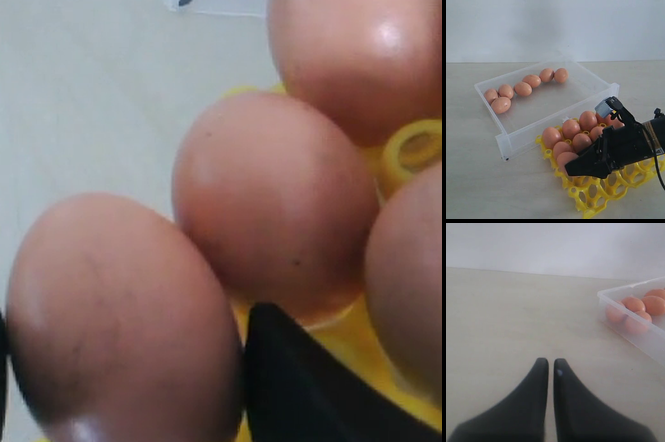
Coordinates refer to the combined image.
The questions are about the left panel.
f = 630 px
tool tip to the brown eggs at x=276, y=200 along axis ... 0.010 meters.
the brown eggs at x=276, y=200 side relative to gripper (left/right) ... Right.
